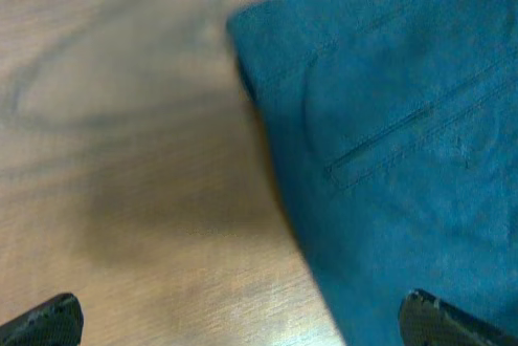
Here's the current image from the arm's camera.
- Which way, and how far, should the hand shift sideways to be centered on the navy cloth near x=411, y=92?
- 10.0 cm right to line up with the navy cloth.
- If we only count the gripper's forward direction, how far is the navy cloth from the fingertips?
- Roughly 13.1 cm.
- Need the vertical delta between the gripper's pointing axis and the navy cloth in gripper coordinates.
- Nudge it 3.6 cm up.
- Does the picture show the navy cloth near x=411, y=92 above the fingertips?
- Yes.
